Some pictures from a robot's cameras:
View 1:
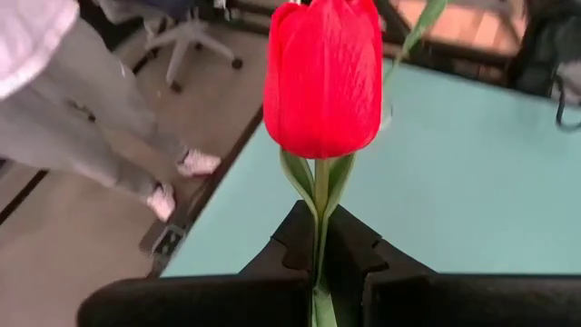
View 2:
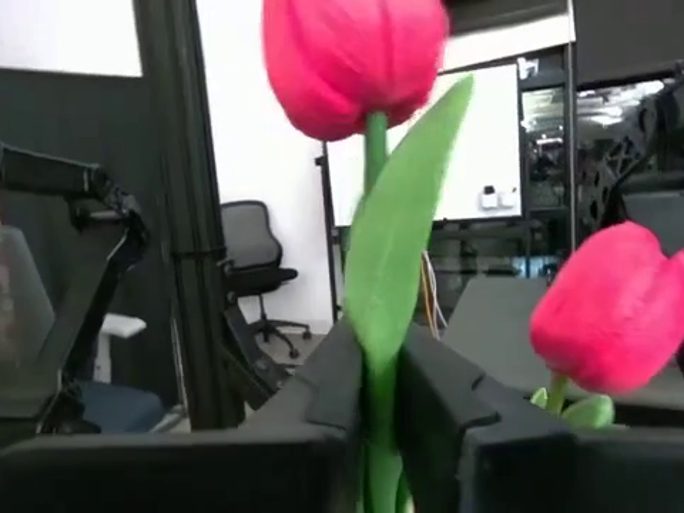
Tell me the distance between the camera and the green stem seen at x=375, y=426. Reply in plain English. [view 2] Estimated at 0.09 metres.
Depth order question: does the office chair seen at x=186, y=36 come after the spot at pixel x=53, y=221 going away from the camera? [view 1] Yes.
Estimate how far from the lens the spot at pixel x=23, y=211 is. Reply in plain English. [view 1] Roughly 1.54 metres.
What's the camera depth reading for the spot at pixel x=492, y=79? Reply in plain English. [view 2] 2.85 metres, roughly.
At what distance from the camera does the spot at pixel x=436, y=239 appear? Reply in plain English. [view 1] Close to 0.38 metres.
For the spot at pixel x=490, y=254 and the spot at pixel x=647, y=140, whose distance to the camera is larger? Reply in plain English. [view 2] the spot at pixel x=490, y=254
